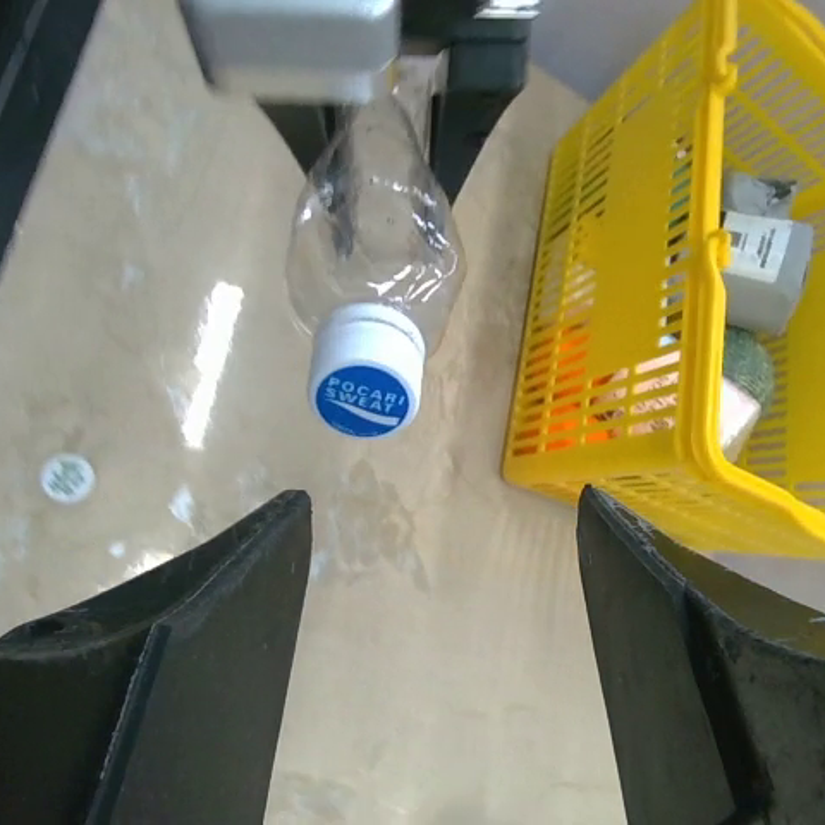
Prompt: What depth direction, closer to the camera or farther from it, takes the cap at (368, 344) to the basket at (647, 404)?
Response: Farther.

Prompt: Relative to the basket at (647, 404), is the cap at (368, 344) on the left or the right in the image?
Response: Left.

